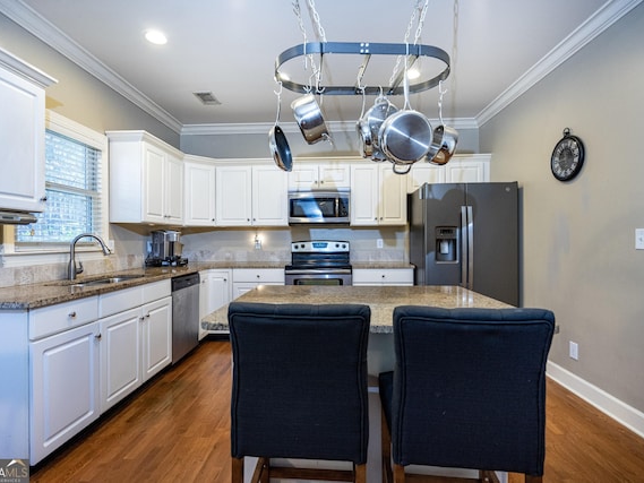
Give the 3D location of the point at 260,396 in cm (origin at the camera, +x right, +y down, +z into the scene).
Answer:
(-20, 51, 111)

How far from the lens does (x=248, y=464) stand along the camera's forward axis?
1.48 meters

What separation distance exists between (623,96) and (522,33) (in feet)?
2.64

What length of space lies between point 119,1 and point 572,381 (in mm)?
4116

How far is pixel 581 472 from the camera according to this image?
171cm

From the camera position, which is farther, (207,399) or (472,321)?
(207,399)

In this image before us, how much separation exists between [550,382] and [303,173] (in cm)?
311

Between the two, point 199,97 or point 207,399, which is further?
point 199,97

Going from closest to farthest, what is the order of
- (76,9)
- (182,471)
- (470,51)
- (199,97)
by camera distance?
(182,471) < (76,9) < (470,51) < (199,97)

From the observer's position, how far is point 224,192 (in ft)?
13.3

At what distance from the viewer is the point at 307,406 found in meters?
1.10

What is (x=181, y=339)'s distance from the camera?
124 inches

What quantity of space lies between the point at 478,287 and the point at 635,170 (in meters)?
1.50

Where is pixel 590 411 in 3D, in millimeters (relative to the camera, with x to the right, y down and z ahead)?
(1824, 1156, 2307)

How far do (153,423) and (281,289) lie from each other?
1232 mm

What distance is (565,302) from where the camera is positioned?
105 inches

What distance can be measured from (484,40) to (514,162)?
1318 millimetres

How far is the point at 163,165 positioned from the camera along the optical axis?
3.42 meters

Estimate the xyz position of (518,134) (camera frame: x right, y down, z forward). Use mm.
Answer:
(1914, -1045, 3293)

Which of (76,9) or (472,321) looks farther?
(76,9)

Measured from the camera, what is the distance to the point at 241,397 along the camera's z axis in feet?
3.66

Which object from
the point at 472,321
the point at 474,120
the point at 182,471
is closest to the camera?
the point at 472,321

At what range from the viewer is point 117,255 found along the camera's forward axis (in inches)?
124
